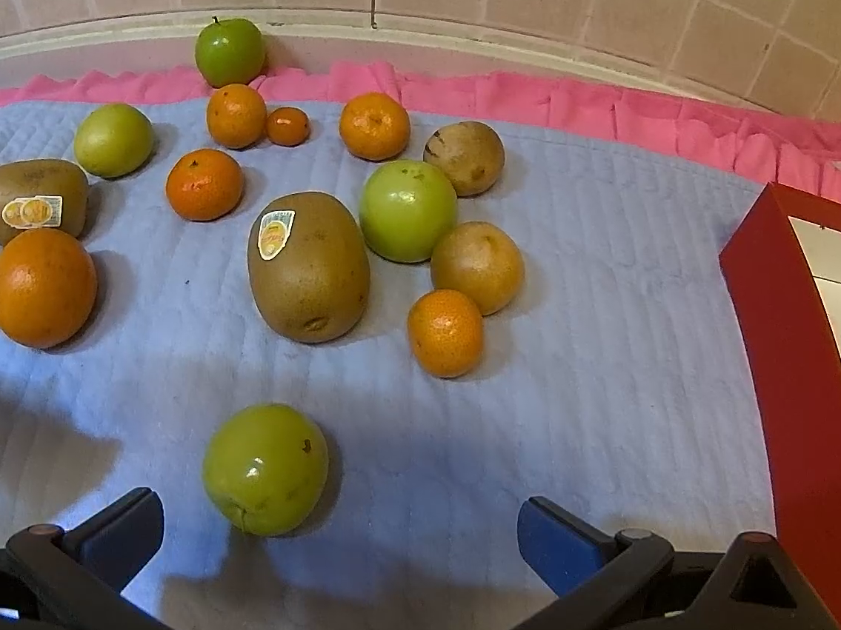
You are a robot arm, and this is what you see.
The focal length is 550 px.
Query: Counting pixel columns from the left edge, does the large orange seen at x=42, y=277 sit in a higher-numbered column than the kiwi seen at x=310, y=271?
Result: no
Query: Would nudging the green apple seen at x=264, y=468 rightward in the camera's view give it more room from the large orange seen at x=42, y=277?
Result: yes
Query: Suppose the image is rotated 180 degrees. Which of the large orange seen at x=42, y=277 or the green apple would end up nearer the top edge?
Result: the green apple
